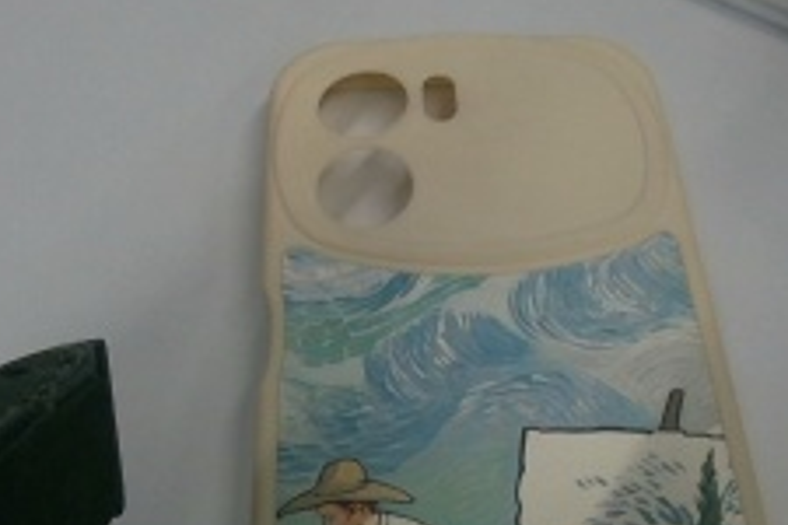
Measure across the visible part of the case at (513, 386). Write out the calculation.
Physical size ≈ 7.9 cm
Edges: (264, 386), (730, 386)
Apparent size = 730 - 264 = 466 px
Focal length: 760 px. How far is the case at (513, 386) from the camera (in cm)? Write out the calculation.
Distance from the camera = focal length × physical size / apparent size = 760 × 7.9 / 466 = 12.9 cm
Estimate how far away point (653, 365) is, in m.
0.130
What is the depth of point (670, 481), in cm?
12.1
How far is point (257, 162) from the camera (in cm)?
16.4
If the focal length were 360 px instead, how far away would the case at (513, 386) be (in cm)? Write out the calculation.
Distance from the camera = focal length × physical size / apparent size = 360 × 7.9 / 466 = 6.1 cm
